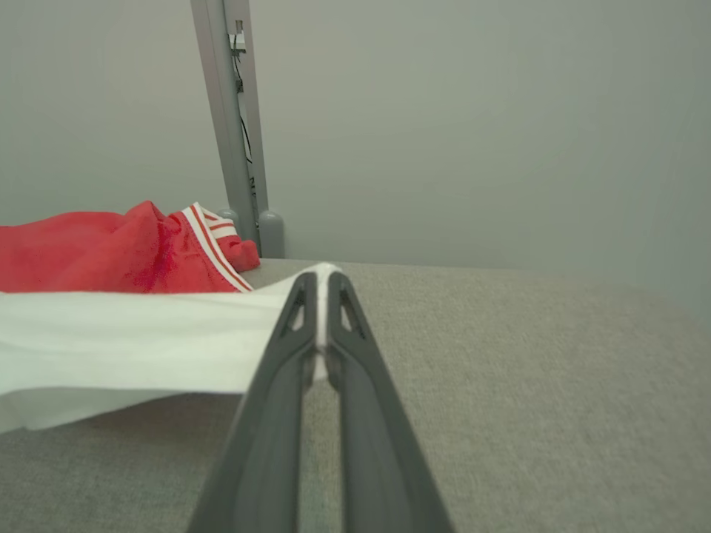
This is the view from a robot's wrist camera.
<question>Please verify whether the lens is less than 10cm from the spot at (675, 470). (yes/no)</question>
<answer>no</answer>
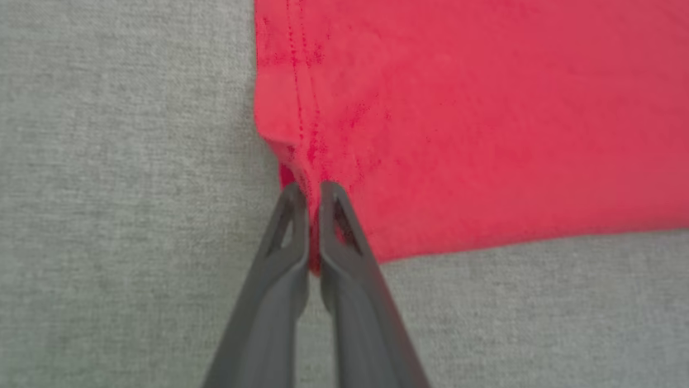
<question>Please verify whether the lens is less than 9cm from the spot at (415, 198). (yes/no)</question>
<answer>no</answer>
